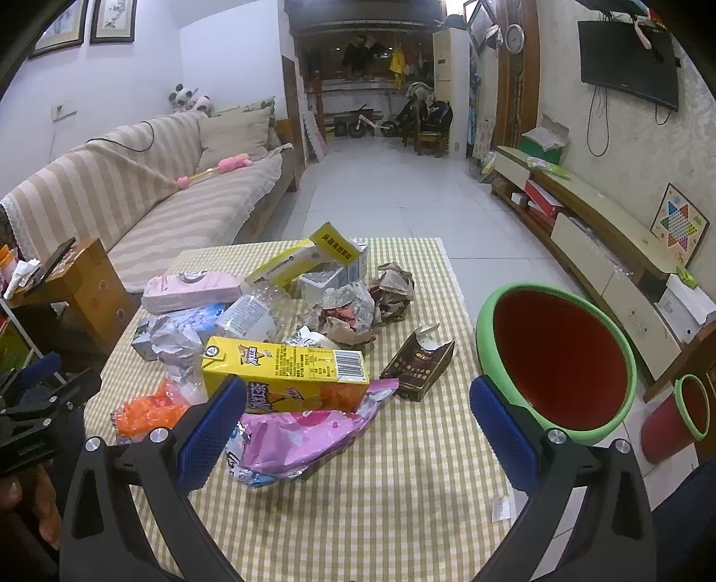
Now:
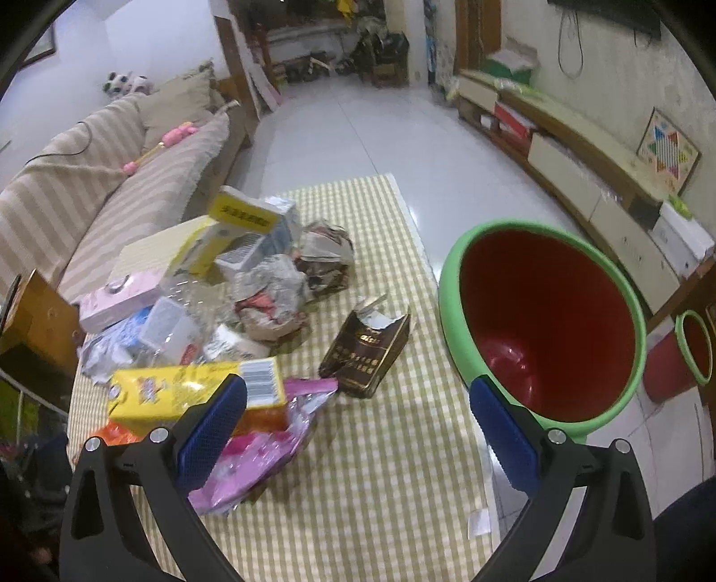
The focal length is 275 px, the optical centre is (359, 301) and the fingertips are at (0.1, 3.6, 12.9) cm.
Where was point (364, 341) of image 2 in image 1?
[418, 357]
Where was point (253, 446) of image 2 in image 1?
[327, 420]
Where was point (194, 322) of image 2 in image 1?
[273, 322]
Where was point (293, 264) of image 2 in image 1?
[368, 292]
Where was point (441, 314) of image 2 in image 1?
[478, 345]
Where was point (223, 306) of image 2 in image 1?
[304, 314]
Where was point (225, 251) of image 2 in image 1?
[310, 271]
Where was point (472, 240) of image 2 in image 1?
[503, 293]
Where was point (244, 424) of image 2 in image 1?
[321, 402]
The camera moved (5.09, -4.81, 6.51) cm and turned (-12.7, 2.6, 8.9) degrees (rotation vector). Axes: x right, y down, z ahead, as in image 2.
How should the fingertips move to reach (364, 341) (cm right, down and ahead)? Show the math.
In image 1: (418, 357)
Lens distortion: small
With the camera's turn undone = (418, 357) rotated by (12.7, -2.6, -8.9) degrees = (407, 287)
Parallax in y = 287 - 341 = -54 px
Pixels from centre = 287 - 301 = -14 px
Depth = (focal length · move down - pixels from centre · move ahead) / parallax = (275 · (-4.81) - (-14) · 6.51) / (-54) = (-1322.75 - (-91.14)) / (-54) = -1231.61 / (-54) = 22.8 cm
Right of the camera = (x - centre x) · depth / focal length = (364 - 359) · 22.8 / 275 = 0.4 cm
Down from the camera = (y - centre y) · depth / focal length = (341 - 301) · 22.8 / 275 = 3.3 cm
Offset = (right, down, depth) - fingertips = (0.4, 3.3, 22.8) - (0.1, 3.6, 12.9) = (0.3, -0.3, 9.9) cm
Between the fingers? no
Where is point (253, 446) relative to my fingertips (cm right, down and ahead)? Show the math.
In image 1: (327, 420)
Lens distortion: too large to triangulate
Depth ≈ 15.8 cm
Right of the camera ≈ -7.1 cm
Down from the camera ≈ 9.8 cm
Offset = (right, down, depth) - fingertips = (-7.1, 9.8, 15.8) - (0.1, 3.6, 12.9) = (-7.2, 6.2, 2.9) cm
Between the fingers? no
